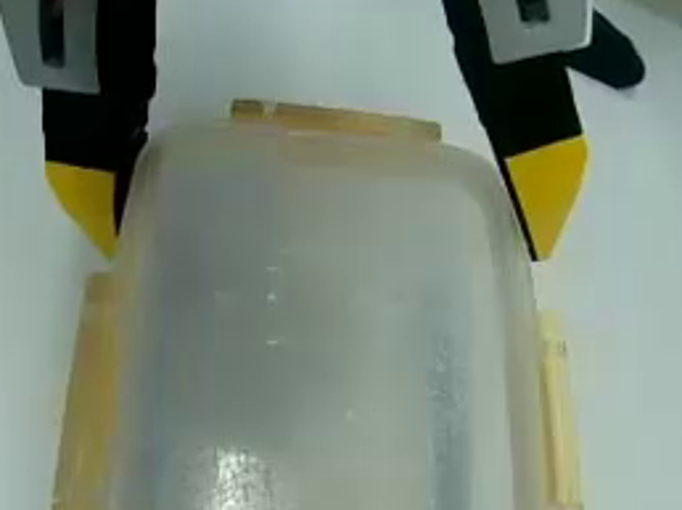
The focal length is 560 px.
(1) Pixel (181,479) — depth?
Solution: 12.9 cm
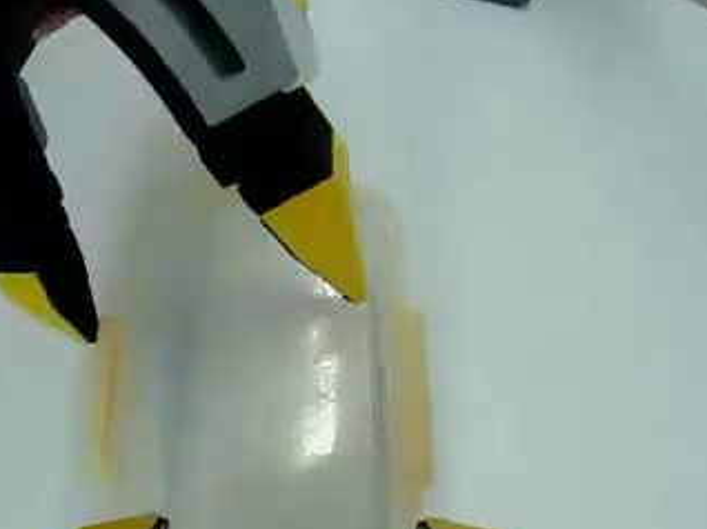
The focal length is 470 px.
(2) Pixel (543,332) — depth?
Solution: 23.9 cm
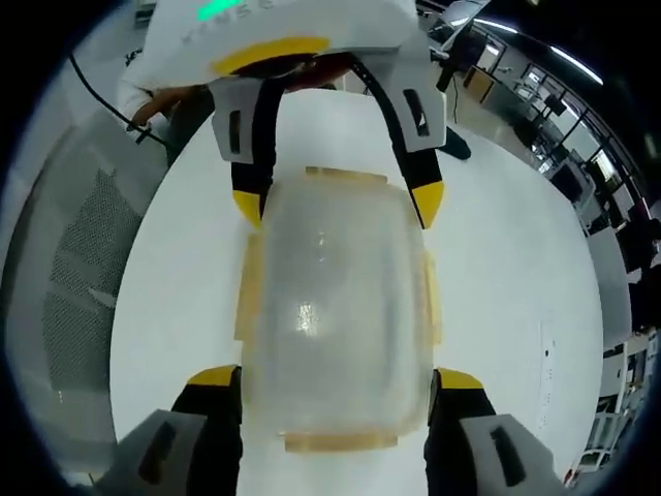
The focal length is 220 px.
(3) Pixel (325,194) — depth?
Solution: 17.6 cm
